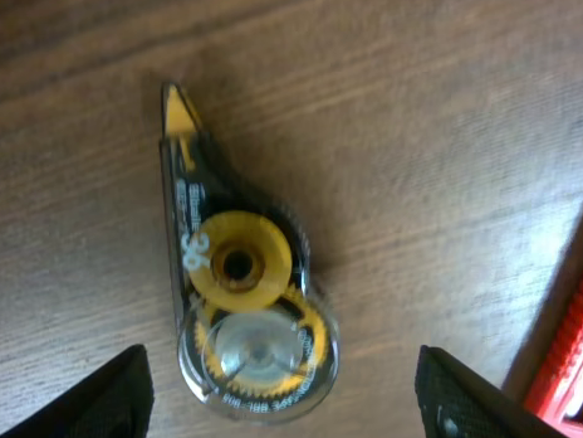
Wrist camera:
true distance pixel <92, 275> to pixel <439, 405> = 10.6 cm
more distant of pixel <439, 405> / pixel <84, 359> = Pixel <84, 359>
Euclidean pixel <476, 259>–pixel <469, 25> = 6.4 cm
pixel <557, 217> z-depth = 11.5 cm
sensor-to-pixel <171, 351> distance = 13.4 cm
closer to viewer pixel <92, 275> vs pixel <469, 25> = Pixel <469, 25>
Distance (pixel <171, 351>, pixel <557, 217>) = 12.4 cm
